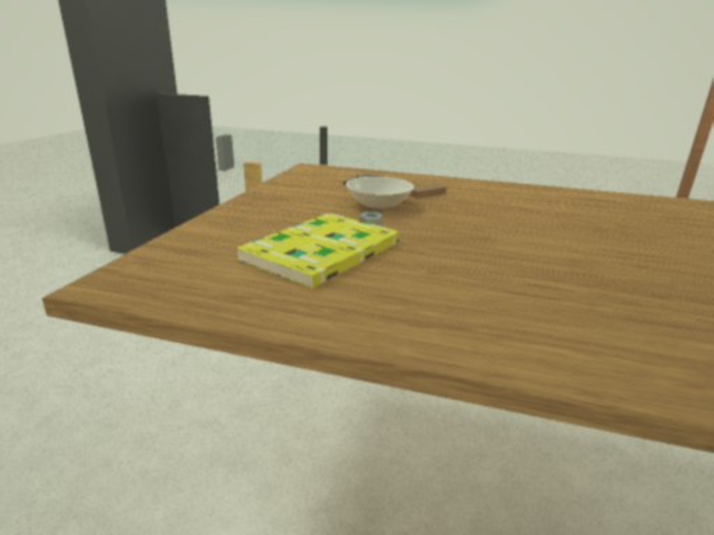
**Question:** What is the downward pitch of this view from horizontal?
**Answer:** 25 deg.

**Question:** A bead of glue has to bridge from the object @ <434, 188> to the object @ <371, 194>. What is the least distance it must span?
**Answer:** 35 millimeters.

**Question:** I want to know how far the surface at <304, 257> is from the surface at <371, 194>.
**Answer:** 294 millimeters.

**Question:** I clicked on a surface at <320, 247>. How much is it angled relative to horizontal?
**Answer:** 0 deg.

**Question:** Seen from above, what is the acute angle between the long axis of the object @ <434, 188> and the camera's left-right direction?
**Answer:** 31 deg.

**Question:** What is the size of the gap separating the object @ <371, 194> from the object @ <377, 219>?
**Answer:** 53 millimeters.

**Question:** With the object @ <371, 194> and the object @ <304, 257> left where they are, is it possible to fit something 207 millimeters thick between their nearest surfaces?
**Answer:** No.

